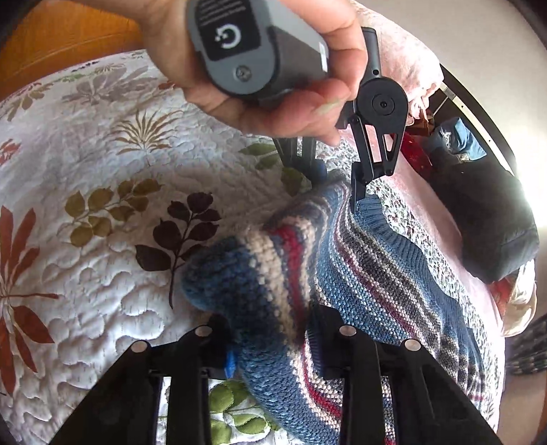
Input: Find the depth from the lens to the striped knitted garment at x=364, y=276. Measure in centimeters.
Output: Around 18.3 centimeters.
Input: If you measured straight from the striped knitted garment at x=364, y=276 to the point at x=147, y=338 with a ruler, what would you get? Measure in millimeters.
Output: Around 181 millimeters.
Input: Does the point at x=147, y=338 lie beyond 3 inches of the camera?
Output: Yes.
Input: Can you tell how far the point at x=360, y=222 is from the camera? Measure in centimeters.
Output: Around 21.8 centimeters.
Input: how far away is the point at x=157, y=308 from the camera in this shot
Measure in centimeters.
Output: Around 12.3 centimeters.
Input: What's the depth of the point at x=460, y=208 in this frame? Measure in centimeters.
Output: Around 52.3 centimeters.
